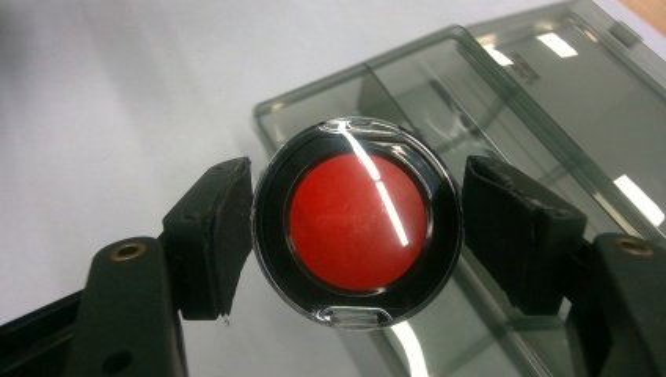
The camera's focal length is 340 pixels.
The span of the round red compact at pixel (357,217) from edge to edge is 5.3 cm.
